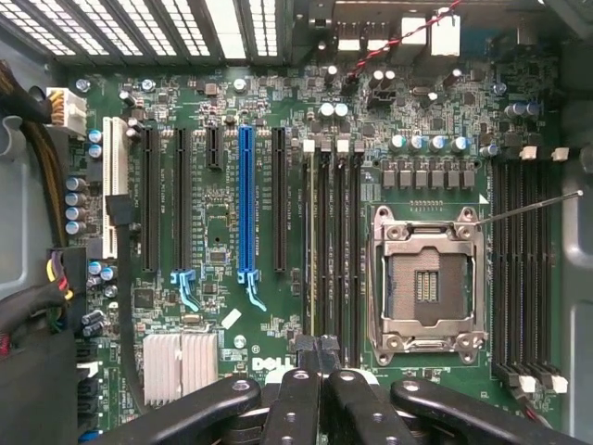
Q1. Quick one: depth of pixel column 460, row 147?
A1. 23.0 centimeters.

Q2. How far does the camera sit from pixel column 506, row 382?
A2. 22.5 centimeters.

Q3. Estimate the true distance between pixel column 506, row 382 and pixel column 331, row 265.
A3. 13.1 centimeters.

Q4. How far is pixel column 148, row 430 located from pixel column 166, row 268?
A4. 16.4 centimeters.

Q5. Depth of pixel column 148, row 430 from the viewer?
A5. 7.9 centimeters.

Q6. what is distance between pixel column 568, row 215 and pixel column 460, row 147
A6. 8.7 centimeters.

